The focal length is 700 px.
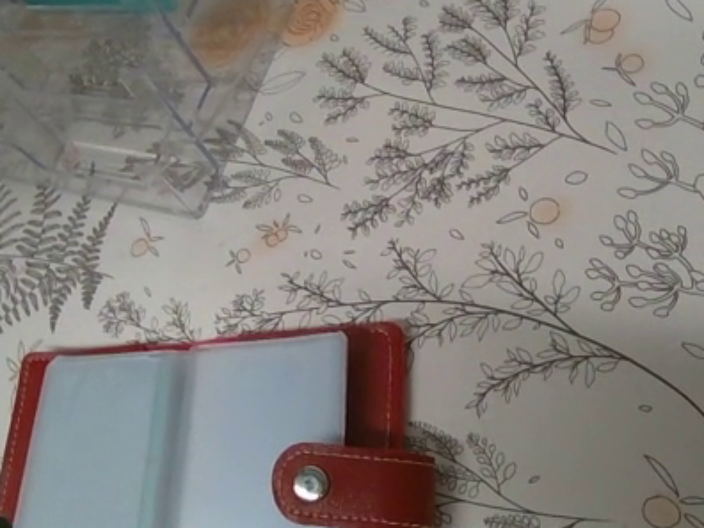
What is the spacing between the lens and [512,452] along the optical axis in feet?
0.61

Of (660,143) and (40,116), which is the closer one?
(660,143)

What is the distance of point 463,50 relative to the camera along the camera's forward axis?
0.25 metres

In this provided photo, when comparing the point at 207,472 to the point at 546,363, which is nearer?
the point at 546,363

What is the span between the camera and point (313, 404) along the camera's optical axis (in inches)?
7.91

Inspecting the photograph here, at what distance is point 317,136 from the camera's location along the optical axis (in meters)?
0.26

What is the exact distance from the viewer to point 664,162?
19.9cm

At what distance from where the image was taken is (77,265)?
0.29 m

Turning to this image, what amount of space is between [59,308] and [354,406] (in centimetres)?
14.9

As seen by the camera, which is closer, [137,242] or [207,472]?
[207,472]

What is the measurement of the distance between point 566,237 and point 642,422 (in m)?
0.06

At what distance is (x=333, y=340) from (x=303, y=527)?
0.176 ft

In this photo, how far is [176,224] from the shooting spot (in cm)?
27.5

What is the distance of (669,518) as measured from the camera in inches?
6.51

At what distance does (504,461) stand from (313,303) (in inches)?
3.23

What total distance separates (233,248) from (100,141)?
0.10 metres

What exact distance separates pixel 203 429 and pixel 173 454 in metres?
0.01

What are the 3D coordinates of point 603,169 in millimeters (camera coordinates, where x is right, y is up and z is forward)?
(75, 28, 206)

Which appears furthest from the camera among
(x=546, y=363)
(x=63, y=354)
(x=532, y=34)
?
(x=63, y=354)

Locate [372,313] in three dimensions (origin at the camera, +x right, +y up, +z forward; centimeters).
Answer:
(0.7, -1.6, 22.2)

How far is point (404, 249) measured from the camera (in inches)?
8.90

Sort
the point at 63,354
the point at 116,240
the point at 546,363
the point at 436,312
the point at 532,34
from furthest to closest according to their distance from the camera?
the point at 116,240, the point at 63,354, the point at 532,34, the point at 436,312, the point at 546,363

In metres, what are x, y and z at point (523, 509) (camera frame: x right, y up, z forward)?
(0.045, -0.065, 0.181)
